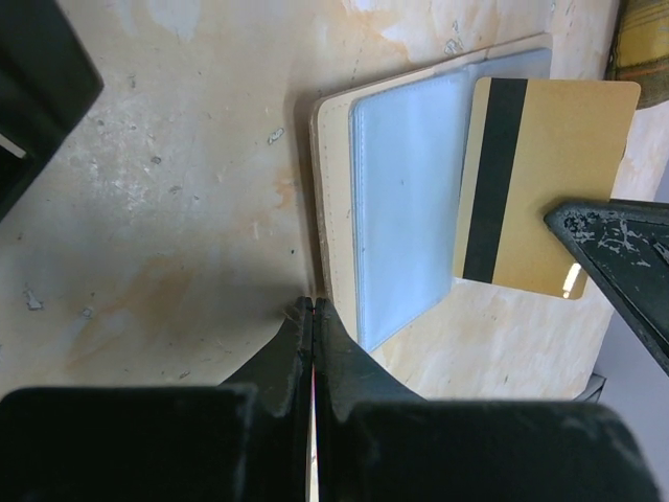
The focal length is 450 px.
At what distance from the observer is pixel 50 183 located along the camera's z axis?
0.289ft

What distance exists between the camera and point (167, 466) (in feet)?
0.096

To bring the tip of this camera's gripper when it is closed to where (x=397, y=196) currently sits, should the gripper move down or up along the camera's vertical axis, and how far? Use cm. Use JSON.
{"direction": "up", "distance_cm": 3.9}

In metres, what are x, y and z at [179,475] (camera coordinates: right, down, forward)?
(-0.010, 0.015, 0.029)

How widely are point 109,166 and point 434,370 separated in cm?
19.5

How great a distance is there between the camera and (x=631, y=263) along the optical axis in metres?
0.170

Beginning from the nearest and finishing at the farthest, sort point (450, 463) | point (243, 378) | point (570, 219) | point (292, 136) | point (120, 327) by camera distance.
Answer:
1. point (450, 463)
2. point (243, 378)
3. point (120, 327)
4. point (292, 136)
5. point (570, 219)

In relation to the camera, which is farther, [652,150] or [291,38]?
[652,150]

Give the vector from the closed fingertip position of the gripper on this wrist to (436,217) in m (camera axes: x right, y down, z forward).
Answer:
(0.048, -0.033, 0.037)

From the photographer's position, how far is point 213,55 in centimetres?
10.5

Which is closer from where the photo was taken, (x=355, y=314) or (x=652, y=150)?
(x=355, y=314)

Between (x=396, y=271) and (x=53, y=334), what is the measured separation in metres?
0.117

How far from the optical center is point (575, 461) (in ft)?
0.100

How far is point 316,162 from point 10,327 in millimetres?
86

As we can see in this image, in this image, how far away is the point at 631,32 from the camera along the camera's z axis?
0.265 metres

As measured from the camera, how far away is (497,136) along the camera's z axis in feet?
0.594

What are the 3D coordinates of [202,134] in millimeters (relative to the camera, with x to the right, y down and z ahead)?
(-32, -28, 109)

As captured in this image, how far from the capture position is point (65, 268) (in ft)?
0.311

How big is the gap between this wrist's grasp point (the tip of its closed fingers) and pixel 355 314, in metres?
0.022

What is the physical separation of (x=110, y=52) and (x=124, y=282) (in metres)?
0.051

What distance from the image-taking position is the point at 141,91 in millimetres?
96

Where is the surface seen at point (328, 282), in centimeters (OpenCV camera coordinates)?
(-0.2, 1.1, 15.3)

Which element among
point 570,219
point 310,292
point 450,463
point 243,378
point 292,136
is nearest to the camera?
point 450,463

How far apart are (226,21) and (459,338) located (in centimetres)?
20.1

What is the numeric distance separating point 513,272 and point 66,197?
0.556ft

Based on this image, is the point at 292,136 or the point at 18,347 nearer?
the point at 18,347

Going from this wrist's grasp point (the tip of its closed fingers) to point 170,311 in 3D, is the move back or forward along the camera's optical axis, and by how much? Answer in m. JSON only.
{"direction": "back", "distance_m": 0.032}
